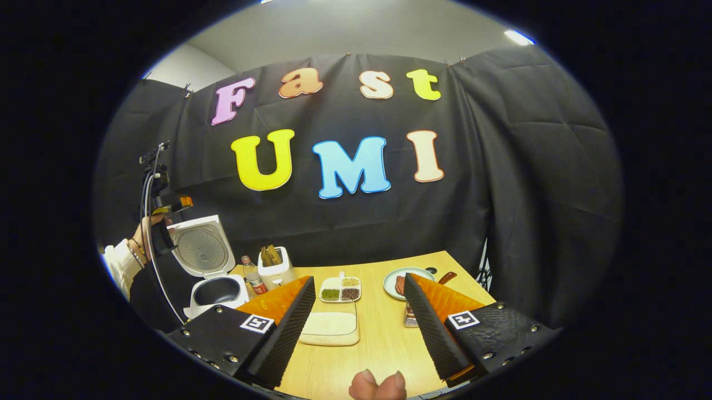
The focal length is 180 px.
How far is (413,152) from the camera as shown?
85.0 centimetres

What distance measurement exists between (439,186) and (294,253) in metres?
0.87

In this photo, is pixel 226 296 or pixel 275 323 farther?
pixel 226 296

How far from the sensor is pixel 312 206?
0.85 meters

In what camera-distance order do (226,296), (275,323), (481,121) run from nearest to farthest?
(275,323), (226,296), (481,121)

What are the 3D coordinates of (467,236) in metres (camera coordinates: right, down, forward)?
(0.635, 0.217, 0.876)

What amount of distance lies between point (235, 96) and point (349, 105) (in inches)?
25.81

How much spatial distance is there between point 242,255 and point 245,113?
87.5 cm

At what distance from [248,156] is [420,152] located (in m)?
0.85

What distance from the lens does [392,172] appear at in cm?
86.2

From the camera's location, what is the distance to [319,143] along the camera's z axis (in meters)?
0.79

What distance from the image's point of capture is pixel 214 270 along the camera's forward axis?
450mm

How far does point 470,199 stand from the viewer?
0.87m

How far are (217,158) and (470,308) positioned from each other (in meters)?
1.06

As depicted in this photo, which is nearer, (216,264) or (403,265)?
(216,264)

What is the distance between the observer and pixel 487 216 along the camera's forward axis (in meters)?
0.82

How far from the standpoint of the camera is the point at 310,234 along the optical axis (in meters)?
0.87

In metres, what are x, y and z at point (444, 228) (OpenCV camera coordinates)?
(0.487, 0.158, 0.912)

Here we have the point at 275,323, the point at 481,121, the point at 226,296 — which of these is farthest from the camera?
the point at 481,121

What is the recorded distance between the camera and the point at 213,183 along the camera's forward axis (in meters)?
0.71

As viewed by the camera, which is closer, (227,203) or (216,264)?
(216,264)

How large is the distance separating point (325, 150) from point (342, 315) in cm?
77.5

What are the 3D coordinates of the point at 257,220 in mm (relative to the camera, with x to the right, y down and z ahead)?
(-501, 102, 808)
